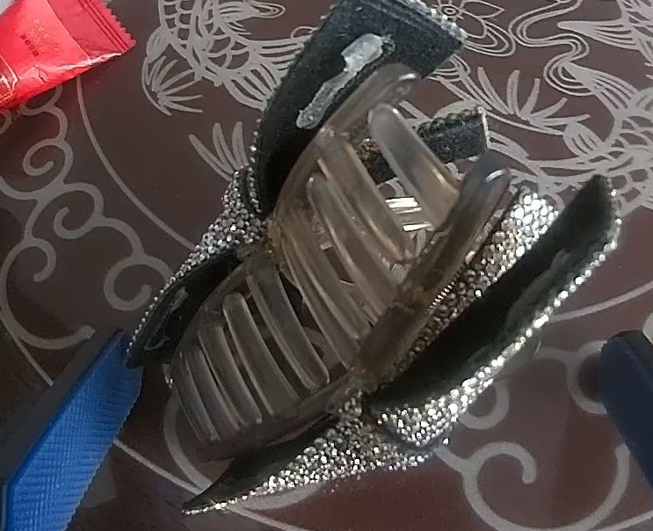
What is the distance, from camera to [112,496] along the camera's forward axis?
115 mm

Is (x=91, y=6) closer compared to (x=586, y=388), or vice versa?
(x=586, y=388)

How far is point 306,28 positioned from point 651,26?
5.59 inches

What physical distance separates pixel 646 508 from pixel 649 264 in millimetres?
67

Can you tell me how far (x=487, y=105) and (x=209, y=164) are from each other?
89 millimetres

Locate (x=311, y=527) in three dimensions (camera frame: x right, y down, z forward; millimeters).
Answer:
(-4, 59, 111)

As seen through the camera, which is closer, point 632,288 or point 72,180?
point 632,288

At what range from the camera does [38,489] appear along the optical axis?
7.2 centimetres

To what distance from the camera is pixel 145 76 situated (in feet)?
0.580

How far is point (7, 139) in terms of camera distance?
0.550ft

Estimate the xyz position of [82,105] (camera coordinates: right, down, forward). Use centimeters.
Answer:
(-8.8, -5.3, 17.3)

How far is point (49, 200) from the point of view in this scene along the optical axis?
154 mm

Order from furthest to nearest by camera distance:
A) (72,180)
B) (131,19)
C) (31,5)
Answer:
(131,19)
(72,180)
(31,5)

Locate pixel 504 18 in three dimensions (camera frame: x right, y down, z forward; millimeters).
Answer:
(67, -92, 181)

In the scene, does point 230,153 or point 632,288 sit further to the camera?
point 230,153

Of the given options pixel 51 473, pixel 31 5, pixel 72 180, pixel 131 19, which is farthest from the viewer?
pixel 131 19

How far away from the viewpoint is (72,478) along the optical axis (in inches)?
3.32

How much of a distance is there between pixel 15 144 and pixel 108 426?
0.117 meters

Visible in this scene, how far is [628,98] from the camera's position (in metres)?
0.160

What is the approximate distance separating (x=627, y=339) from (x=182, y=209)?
0.391ft

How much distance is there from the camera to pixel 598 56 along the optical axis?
17.0 centimetres

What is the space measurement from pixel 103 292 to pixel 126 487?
5.2 centimetres

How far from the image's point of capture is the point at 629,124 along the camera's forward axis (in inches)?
6.08
